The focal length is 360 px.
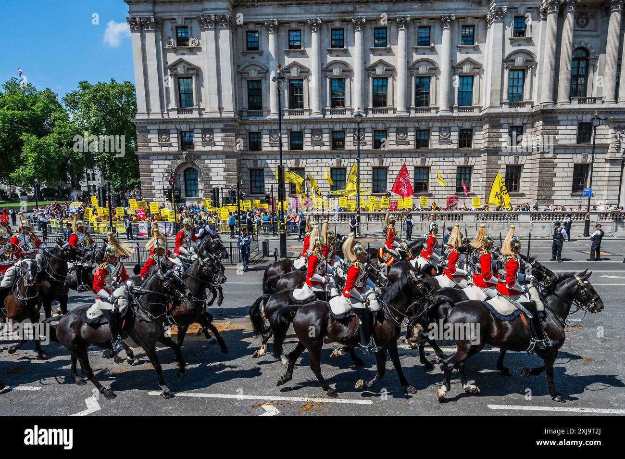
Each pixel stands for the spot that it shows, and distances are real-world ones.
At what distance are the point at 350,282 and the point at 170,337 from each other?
601 cm

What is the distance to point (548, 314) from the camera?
278 inches

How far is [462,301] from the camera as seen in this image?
7.63 m

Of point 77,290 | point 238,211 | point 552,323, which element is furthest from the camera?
point 238,211

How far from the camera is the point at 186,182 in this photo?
39.2 metres

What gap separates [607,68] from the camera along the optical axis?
34.8m

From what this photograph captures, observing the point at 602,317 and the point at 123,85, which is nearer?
the point at 602,317

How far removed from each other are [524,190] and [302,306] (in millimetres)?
38033

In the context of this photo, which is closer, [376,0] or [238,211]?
[238,211]

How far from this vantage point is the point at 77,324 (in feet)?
24.1

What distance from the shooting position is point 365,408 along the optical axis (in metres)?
6.74

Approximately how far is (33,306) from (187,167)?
3135 cm

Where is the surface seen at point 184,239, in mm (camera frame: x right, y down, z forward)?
(-4944, 400, 13930)

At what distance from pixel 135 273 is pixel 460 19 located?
3964 centimetres

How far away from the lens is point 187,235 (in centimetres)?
1370

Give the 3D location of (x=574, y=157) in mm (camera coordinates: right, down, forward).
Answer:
(26023, -7193, 35750)

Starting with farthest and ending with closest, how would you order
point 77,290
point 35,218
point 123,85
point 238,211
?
point 123,85, point 35,218, point 238,211, point 77,290

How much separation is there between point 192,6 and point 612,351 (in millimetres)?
41887

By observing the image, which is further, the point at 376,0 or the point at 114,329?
the point at 376,0

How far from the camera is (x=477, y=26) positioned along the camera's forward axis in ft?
120

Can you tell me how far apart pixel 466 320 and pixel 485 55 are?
38453 millimetres

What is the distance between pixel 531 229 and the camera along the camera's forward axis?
27.3 metres

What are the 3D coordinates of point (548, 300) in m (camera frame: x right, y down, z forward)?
(5.13, 1.55, 7.81)
